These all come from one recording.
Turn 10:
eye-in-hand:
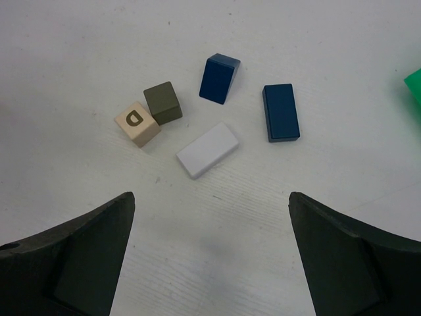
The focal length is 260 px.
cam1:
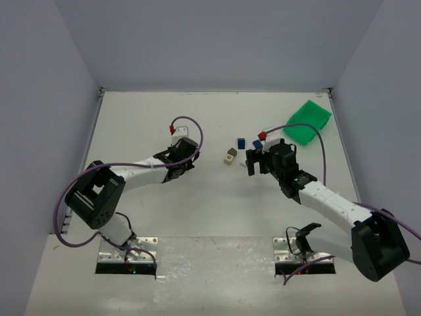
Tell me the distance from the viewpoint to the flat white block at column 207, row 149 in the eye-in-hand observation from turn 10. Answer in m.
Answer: The depth is 0.258 m.
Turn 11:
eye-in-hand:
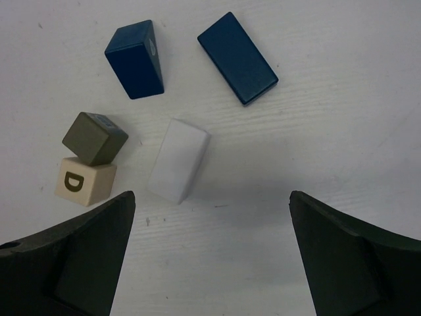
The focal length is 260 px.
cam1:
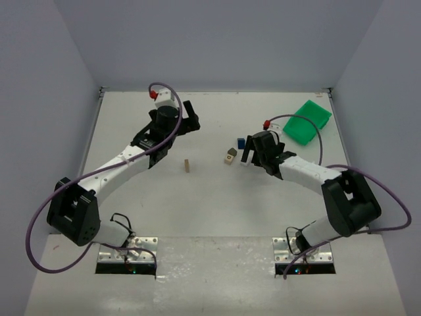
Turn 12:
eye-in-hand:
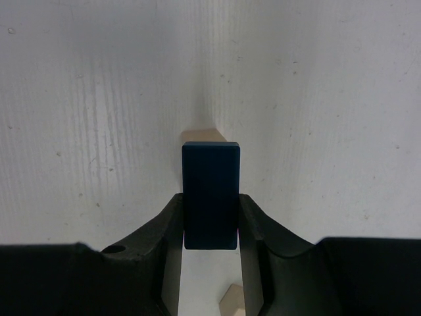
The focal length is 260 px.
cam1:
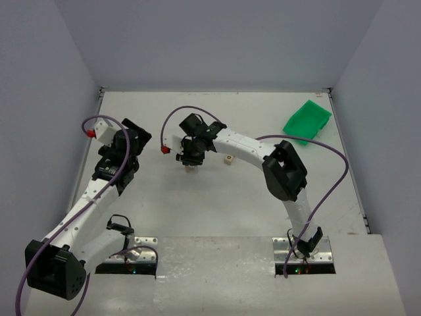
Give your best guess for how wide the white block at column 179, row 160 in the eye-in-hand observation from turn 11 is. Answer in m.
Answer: 0.031 m
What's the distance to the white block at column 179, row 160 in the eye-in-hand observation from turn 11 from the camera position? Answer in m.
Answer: The camera is 0.192 m from the white block at column 179, row 160 in the eye-in-hand observation from turn 11.
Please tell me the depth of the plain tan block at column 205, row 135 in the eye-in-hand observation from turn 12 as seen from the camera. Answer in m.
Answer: About 0.198 m.
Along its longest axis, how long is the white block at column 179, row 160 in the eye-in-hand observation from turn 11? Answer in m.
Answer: It comes to about 0.059 m.
